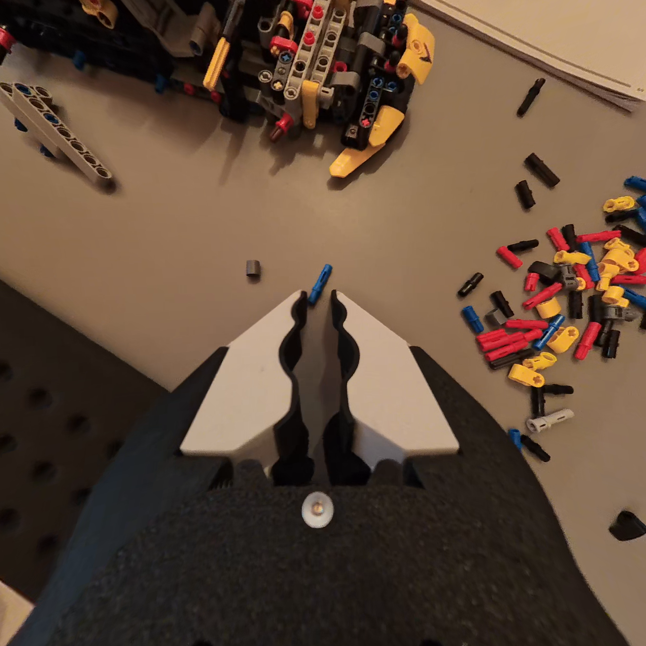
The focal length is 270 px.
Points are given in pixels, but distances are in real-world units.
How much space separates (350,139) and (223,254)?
95 mm

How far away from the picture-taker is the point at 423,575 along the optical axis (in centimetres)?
4.2

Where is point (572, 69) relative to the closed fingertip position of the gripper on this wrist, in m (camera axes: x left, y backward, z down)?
(-0.159, -0.019, -0.145)

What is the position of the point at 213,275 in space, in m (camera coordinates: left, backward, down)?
(0.062, -0.153, -0.027)

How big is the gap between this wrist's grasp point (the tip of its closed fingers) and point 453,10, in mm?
204

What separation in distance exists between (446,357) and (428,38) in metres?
0.167

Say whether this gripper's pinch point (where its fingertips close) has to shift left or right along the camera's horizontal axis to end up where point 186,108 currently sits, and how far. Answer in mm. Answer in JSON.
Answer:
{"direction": "left", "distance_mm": 81}

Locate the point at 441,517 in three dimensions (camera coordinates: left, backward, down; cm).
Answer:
(-2.1, -4.9, 3.5)

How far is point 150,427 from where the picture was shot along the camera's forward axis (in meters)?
0.068

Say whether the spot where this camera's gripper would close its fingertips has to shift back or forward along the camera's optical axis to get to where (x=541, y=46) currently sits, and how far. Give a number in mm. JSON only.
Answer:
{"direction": "forward", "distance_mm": 21}

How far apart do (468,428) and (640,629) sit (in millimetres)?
201

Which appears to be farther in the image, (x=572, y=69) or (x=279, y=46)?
(x=572, y=69)

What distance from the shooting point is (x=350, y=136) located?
149 mm

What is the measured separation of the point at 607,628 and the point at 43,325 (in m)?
0.212

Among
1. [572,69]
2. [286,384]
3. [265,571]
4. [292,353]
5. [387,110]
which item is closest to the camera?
[265,571]

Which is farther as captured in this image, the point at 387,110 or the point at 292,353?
the point at 387,110

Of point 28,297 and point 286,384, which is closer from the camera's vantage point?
point 286,384

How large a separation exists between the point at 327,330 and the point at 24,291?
168 millimetres

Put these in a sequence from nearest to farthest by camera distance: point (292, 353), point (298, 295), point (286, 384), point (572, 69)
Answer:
point (286, 384), point (292, 353), point (298, 295), point (572, 69)

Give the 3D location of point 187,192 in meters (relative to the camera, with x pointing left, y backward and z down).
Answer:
(0.079, -0.157, -0.076)

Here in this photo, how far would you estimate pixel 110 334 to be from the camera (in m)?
0.147

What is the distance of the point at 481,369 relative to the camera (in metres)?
0.153

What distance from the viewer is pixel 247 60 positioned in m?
0.154

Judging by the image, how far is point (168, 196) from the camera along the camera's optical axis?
6.17 inches

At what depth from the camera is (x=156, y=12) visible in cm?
14.0

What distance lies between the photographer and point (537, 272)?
0.514 ft
